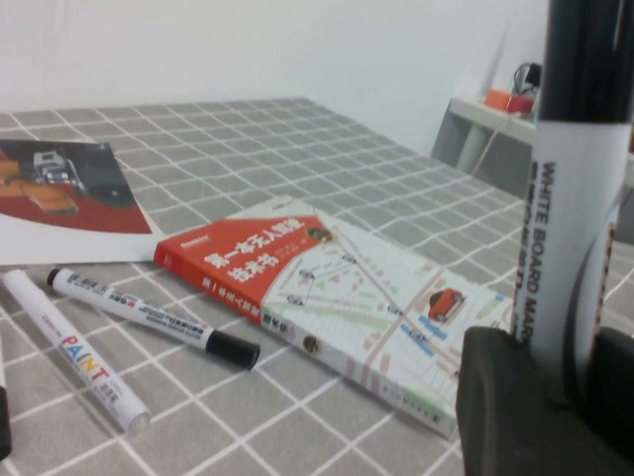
The pen seen at column 575, row 198 lies at a distance from point column 329, row 366 of about 30.4 centimetres.
The estimated depth of the pen seen at column 575, row 198 from the camera is 9.9 centimetres.
The estimated depth of point column 56, row 291 from the camera is 39.2 centimetres.
